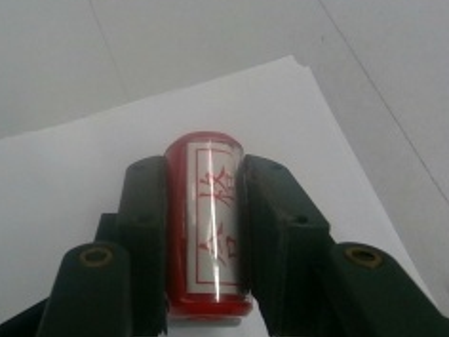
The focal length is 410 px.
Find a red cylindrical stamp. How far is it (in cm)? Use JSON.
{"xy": [208, 297], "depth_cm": 8.9}
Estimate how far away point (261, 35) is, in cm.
16.6
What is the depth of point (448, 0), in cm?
17.6
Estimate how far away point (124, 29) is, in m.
0.165
